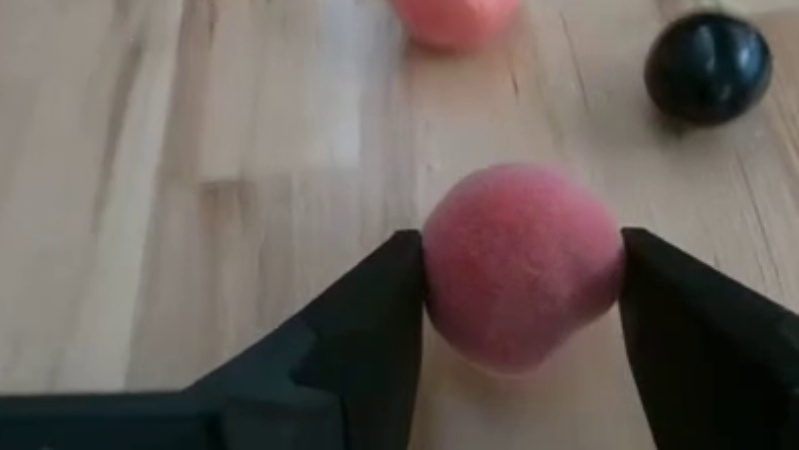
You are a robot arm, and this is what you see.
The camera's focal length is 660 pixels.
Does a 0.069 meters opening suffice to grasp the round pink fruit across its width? yes
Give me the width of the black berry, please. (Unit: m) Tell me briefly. roughly 0.025 meters
